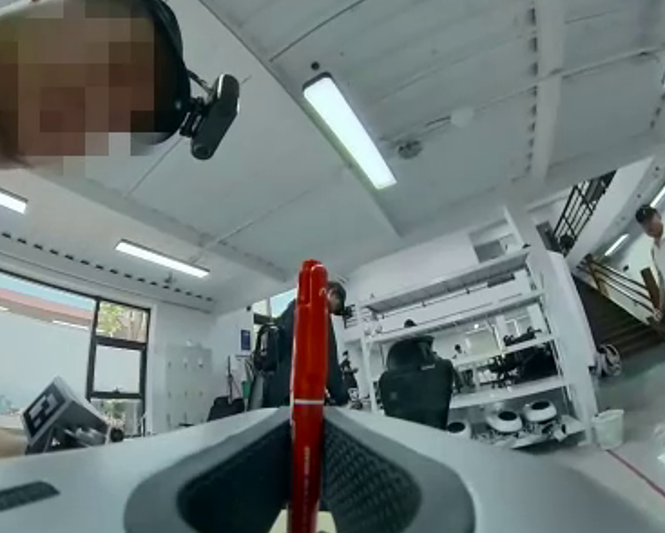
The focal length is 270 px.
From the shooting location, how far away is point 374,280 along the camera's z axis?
27.926ft

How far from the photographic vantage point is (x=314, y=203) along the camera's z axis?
9.498ft

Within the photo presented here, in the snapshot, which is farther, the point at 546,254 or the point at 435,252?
the point at 435,252

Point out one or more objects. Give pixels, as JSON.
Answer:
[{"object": "slim red marker", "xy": [307, 401]}]

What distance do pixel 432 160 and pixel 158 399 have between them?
184.13 inches

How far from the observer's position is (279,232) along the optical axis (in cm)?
328.6

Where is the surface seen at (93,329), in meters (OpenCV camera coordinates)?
(-3.569, 0.940, 3.171)

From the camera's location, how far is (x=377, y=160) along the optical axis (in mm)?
2010

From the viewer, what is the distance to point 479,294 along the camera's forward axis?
25.859 feet

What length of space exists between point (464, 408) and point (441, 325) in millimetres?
925

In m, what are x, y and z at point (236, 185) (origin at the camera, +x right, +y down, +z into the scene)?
(-0.907, -0.777, 2.455)

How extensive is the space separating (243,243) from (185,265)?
77.7 cm

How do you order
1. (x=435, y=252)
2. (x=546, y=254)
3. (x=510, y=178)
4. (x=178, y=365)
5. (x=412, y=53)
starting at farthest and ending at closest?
(x=435, y=252) > (x=178, y=365) > (x=510, y=178) > (x=546, y=254) > (x=412, y=53)

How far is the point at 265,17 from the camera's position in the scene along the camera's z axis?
4.090 ft

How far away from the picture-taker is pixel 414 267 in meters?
8.419

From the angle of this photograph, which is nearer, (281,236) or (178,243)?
(178,243)

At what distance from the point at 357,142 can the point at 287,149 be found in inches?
26.66

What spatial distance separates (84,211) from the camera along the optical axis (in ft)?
7.248
